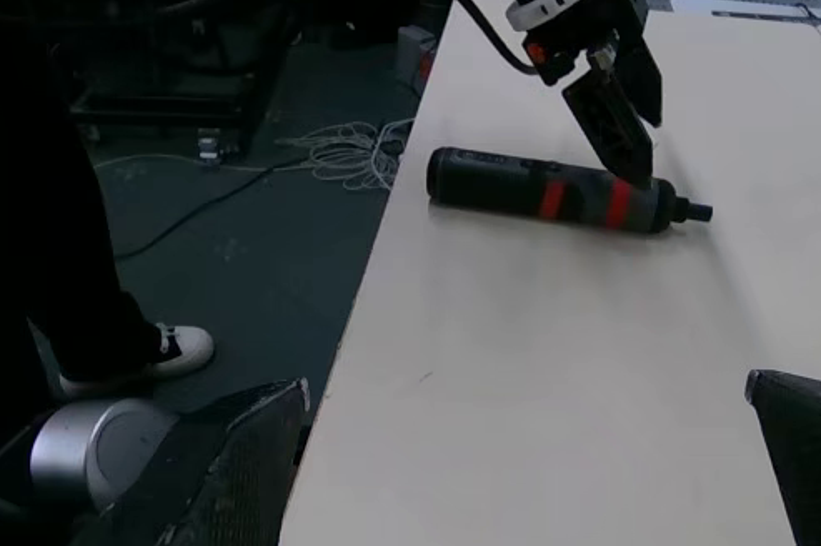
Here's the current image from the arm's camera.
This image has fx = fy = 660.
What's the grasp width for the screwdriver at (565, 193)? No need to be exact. 4 centimeters
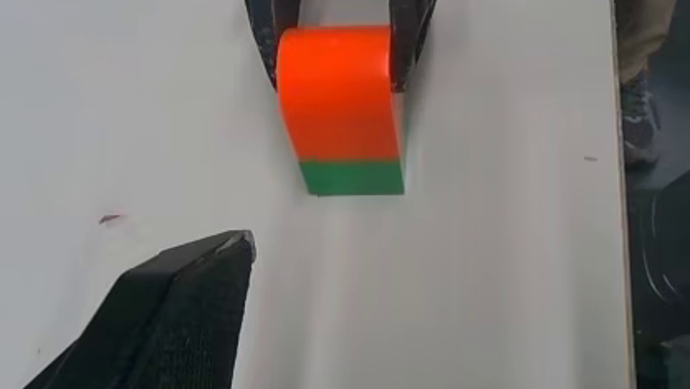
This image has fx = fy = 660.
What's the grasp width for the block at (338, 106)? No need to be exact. 3 centimeters
